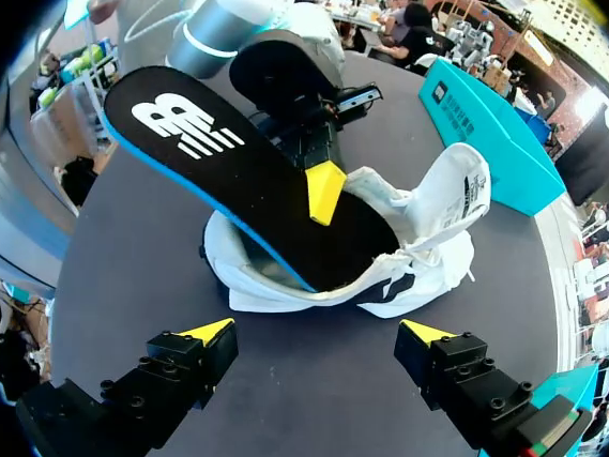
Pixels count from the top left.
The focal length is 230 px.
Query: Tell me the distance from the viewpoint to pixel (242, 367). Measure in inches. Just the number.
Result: 7.1
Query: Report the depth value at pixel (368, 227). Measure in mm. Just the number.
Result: 171
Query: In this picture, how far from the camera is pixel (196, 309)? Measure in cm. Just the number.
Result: 19.9
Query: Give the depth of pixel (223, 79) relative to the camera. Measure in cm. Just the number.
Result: 40.8
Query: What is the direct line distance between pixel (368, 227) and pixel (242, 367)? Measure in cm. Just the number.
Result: 17.3
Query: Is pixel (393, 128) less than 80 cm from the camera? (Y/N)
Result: Y
